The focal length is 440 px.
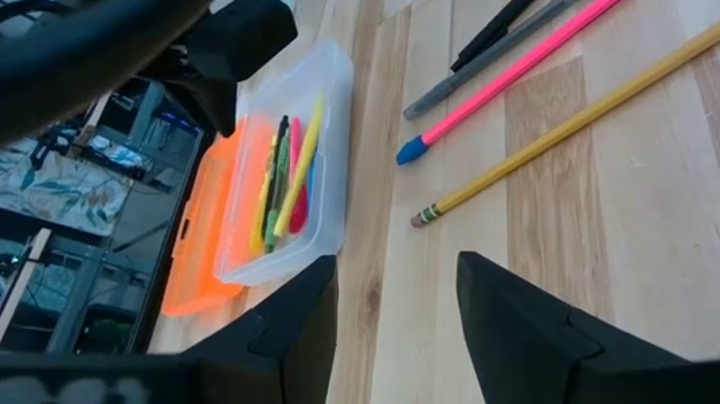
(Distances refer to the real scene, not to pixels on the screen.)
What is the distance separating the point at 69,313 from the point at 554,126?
3057 millimetres

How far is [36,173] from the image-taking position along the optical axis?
3.44 m

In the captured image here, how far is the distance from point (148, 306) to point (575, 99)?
0.55 metres

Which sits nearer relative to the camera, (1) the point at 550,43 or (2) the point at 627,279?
(2) the point at 627,279

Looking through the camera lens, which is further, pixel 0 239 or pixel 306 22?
pixel 0 239

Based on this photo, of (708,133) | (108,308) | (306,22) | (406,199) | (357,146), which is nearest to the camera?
(708,133)

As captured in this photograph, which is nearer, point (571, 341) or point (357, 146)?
point (571, 341)

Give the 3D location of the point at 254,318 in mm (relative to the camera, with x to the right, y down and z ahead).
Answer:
(-17, 19, 71)

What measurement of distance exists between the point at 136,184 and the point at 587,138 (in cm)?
390.6

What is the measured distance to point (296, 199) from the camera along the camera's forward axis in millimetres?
376

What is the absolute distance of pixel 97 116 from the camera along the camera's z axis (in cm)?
328.3

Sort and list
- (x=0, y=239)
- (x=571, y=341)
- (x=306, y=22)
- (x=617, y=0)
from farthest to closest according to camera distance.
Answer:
(x=0, y=239), (x=306, y=22), (x=617, y=0), (x=571, y=341)

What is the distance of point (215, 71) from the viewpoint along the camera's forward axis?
25.4cm

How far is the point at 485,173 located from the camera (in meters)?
0.24

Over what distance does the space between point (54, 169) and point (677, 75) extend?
420.7cm

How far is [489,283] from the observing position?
85 millimetres

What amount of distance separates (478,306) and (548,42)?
209 millimetres

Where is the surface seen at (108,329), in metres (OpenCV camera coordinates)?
(-1.469, 0.745, 2.527)

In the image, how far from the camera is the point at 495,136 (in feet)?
0.84

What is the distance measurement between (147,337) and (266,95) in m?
0.34

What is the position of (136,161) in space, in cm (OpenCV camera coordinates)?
(-180.3, -32.5, 349.5)

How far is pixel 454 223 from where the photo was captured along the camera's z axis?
0.831 ft

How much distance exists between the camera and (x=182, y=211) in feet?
2.01
